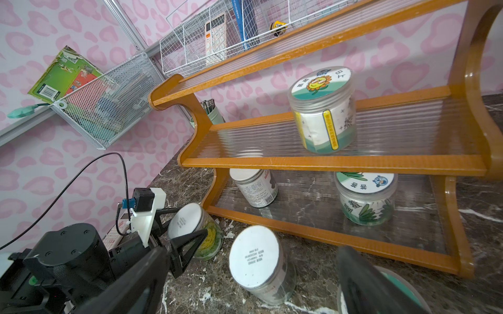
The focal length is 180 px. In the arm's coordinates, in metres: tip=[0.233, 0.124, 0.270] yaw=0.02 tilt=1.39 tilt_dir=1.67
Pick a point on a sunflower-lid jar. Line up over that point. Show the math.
Sunflower-lid jar: pixel (322, 101)
Where the gripper would land: below the picture
Offset right in the picture: about 0.086 m
Offset up in the picture: about 0.166 m
Picture right, in the arm's axes = (cos(yaw), sin(yaw)) = (cos(0.02), sin(0.02)) = (1.000, 0.020)
Picture up, in the arm's axes = (-sin(yaw), cos(yaw)) = (-0.020, 1.000)
Move = offset right * picture right + offset up * picture up = 0.086 * (1.000, 0.020) + 0.166 * (-0.020, 1.000) = (0.083, 0.168) m
Goal = tip + move = (0.233, 0.124) + (0.083, 0.168) = (0.316, 0.292) m
Distance to move = sqrt(0.083^2 + 0.168^2) = 0.187 m
Already lined up (within 0.02 m)? 0.187 >= 0.02, so no
